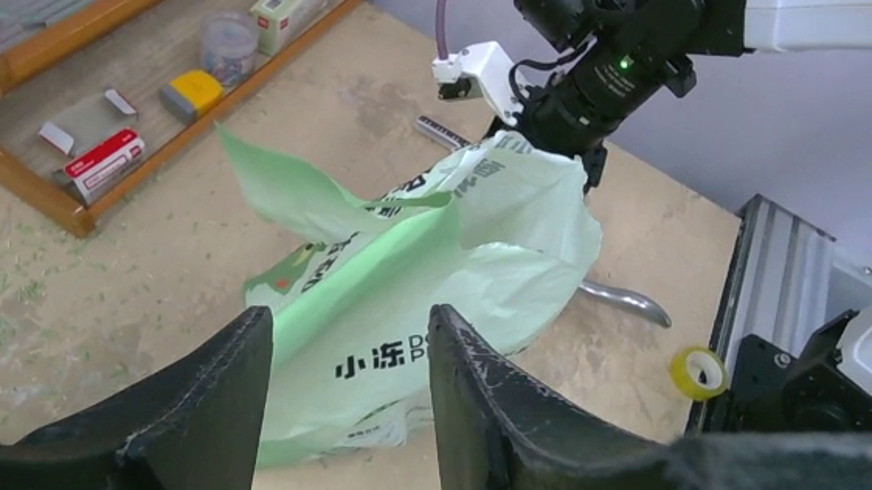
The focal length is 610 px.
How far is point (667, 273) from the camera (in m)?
0.626
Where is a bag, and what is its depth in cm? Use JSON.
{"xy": [466, 253], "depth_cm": 26.3}
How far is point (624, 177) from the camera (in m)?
0.690
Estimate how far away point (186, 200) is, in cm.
55.4
